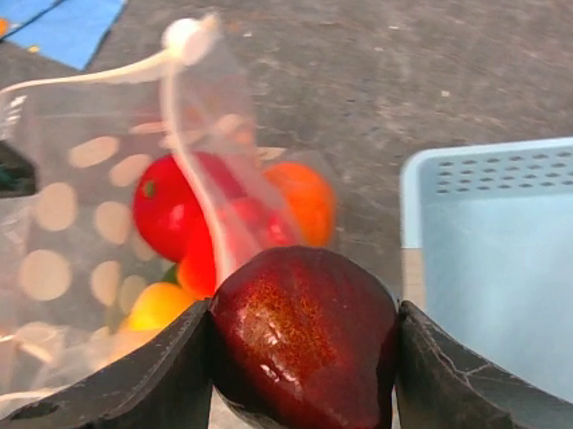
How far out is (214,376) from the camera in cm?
12.9

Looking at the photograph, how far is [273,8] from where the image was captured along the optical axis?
1.637 ft

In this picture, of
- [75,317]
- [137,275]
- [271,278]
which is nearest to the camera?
[271,278]

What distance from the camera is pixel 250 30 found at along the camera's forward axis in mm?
498

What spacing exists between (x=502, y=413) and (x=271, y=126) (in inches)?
16.13

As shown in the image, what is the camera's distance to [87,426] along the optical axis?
0.062 metres

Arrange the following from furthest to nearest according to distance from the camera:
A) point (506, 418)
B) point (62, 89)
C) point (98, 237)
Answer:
point (98, 237), point (62, 89), point (506, 418)

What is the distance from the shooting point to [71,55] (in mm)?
536

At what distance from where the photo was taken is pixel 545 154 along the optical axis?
0.327 m

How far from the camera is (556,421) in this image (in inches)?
2.51

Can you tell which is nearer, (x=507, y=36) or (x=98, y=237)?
(x=98, y=237)

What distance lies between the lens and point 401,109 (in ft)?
1.441

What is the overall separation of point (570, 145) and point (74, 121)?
28.6 cm

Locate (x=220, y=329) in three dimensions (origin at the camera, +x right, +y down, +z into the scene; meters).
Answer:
(-0.016, 0.028, 0.126)

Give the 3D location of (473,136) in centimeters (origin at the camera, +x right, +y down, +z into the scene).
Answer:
(15.0, -6.3, 41.8)

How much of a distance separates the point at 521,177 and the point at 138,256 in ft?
0.889

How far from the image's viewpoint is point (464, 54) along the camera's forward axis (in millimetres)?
441

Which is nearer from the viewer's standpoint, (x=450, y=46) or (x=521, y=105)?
(x=521, y=105)

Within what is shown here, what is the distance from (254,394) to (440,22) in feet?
1.383

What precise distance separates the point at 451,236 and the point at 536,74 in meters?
0.154

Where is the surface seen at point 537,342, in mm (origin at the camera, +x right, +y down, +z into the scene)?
(179, 91, 358)

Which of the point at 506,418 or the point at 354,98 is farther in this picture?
the point at 354,98
